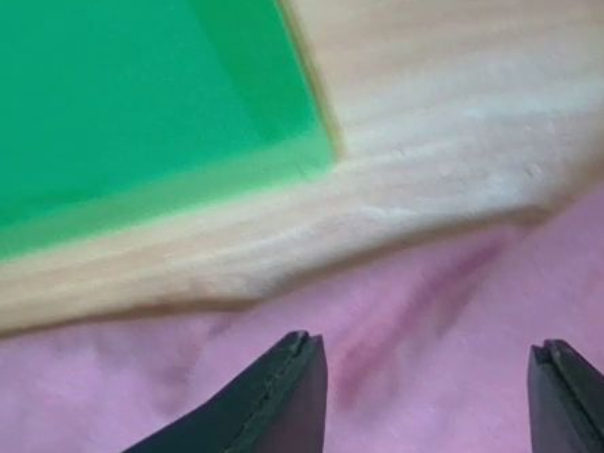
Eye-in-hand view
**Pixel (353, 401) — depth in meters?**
0.29 m.

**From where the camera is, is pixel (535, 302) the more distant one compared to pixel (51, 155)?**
No.

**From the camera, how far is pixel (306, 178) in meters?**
0.26 m.

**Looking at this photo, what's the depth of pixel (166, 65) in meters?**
0.27 m.

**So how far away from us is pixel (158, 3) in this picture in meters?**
0.26 m.

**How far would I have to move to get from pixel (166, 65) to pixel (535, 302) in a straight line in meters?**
0.13 m.

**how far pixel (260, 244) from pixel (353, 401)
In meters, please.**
0.06 m.

